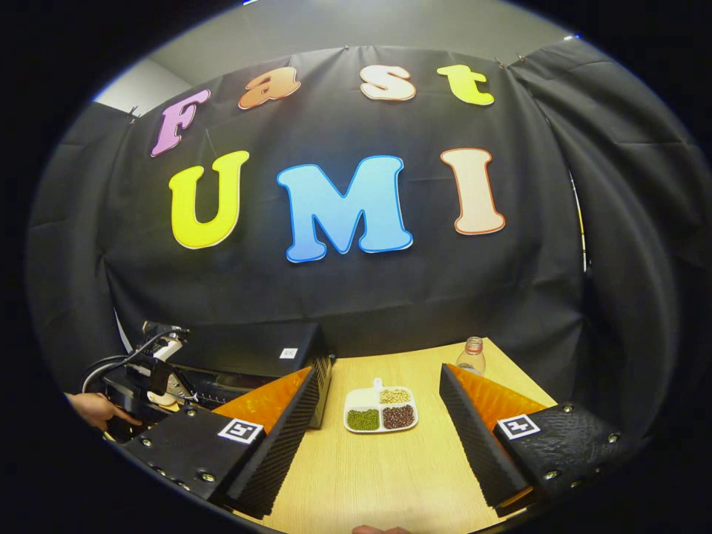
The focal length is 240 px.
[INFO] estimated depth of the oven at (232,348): 0.453 m.
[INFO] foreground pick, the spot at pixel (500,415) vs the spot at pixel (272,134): The spot at pixel (500,415).
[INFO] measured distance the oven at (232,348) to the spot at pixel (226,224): 0.416 m.
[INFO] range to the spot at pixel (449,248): 0.623 m.
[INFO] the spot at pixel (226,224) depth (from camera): 0.642 m.
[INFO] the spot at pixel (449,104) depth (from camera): 0.563 m.
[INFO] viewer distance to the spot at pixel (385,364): 0.641 m.
